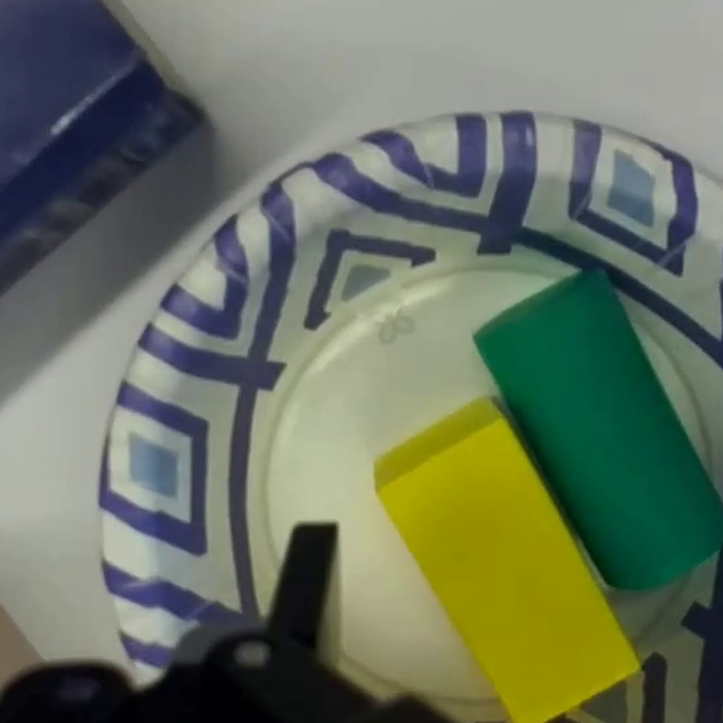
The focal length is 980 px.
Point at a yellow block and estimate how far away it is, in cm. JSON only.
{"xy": [460, 490], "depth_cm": 19.4}
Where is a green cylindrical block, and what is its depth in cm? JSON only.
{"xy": [585, 397], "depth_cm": 19.6}
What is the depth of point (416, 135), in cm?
17.5
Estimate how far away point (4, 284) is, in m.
0.197
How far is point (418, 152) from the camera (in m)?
0.175
